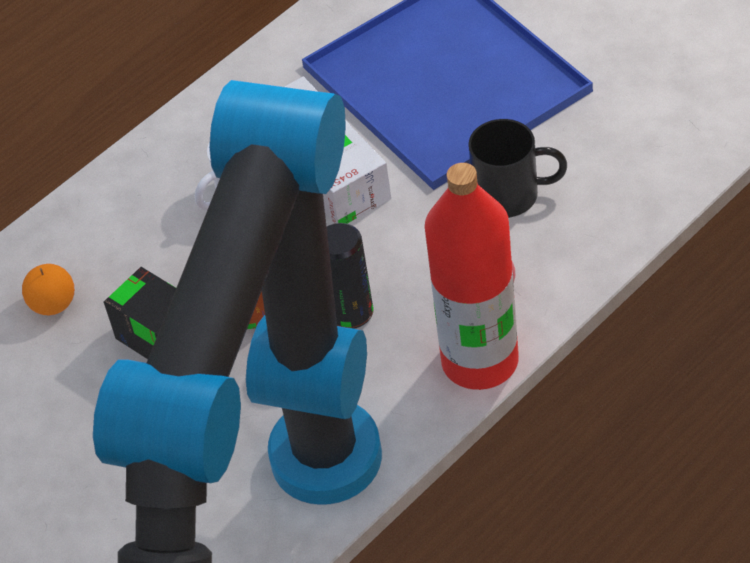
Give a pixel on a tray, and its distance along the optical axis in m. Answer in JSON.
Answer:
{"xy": [444, 78], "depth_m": 2.520}

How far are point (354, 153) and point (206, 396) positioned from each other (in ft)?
2.431

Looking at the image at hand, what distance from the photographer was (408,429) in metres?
2.187

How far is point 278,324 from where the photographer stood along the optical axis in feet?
6.424

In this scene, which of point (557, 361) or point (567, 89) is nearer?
point (557, 361)

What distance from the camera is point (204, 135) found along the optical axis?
250.2 centimetres

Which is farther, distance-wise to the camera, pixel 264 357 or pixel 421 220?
pixel 421 220

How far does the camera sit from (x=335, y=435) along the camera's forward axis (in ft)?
6.843

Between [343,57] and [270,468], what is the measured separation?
24.93 inches

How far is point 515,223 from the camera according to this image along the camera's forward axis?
2.359 metres

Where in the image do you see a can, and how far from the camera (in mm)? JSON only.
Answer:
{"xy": [349, 276], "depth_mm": 2207}

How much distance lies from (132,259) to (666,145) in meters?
0.661

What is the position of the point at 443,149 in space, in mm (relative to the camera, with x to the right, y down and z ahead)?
(84, -163, 2443)

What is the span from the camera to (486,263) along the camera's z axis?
2.047 metres

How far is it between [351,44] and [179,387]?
981 millimetres

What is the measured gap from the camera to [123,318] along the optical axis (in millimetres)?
2249

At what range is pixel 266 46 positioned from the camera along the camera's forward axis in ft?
8.508

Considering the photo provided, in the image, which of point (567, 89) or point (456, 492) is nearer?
point (567, 89)

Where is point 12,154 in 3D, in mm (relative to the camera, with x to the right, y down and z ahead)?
(-696, -244, 3800)
